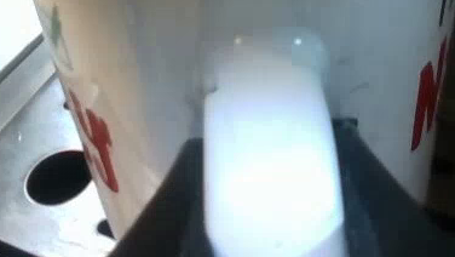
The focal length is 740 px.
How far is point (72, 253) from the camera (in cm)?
18.4
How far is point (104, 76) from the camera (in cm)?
11.6
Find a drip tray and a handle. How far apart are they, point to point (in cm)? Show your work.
Drip tray: at (17, 228), depth ≈ 19.3 cm
Handle: at (272, 186), depth ≈ 8.4 cm
Gap across the image ≈ 7.4 cm
Depth gap = 19.3 − 8.4 = 10.9 cm
Distance = √(gap across the image² + depth gap²) = √(7.4² + 10.9²) = 13.2 cm
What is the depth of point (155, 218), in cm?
8.1
